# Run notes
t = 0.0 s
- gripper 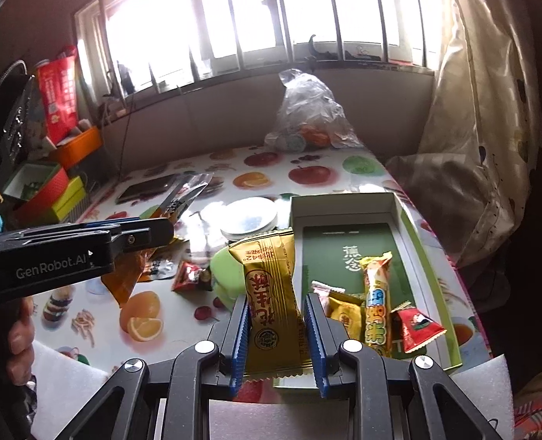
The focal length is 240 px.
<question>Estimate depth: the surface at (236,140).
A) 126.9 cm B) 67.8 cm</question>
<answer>B</answer>
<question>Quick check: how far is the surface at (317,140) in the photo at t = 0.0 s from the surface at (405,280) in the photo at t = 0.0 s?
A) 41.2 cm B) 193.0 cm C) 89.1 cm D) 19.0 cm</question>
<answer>A</answer>
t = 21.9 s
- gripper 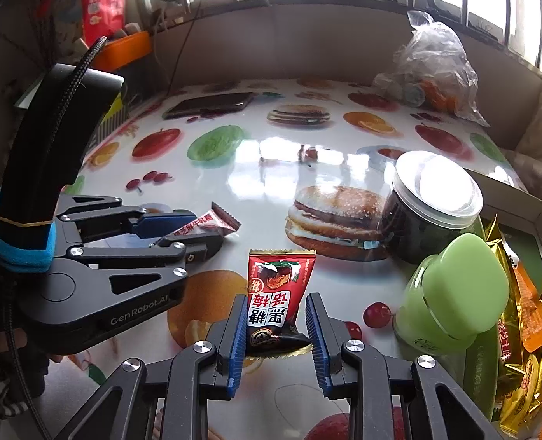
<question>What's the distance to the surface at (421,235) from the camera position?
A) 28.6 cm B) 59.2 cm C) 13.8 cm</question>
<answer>C</answer>
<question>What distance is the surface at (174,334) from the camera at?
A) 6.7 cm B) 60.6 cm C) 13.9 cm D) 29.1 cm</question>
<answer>C</answer>
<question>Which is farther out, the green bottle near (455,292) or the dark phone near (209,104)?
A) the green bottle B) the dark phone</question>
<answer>B</answer>
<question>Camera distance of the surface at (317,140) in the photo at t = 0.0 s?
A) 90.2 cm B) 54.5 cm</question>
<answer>B</answer>
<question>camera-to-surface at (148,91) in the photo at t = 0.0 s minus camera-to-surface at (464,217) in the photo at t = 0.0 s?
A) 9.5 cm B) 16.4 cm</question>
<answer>B</answer>
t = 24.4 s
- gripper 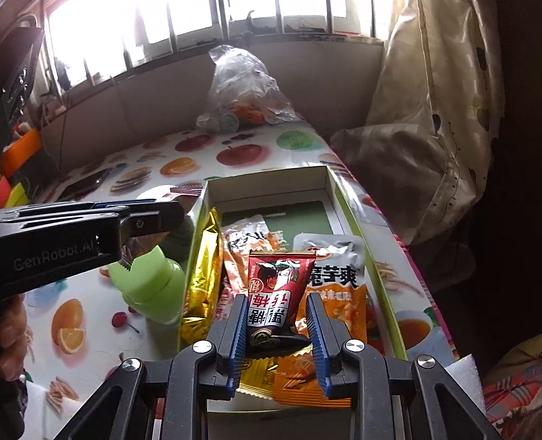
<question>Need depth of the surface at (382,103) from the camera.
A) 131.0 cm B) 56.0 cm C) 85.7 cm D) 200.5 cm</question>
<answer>B</answer>
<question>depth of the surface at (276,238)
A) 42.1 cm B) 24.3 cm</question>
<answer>B</answer>
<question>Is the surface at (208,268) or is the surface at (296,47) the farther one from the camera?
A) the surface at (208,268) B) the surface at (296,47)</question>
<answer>B</answer>
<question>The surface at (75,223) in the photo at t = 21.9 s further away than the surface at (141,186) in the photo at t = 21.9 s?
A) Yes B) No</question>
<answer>B</answer>
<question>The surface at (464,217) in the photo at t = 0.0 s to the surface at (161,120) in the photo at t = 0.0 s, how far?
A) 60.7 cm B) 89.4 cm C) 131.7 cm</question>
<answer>B</answer>
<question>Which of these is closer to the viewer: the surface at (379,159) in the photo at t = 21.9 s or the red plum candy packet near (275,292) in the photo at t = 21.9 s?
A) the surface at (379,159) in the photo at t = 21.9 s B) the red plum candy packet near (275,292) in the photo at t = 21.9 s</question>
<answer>B</answer>
